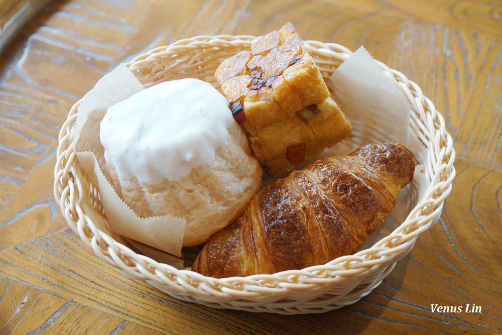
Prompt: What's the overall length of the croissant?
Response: About 14.8 cm

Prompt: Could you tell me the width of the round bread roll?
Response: About 8.6 cm

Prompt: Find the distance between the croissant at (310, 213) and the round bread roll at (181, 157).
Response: About 8.4 cm

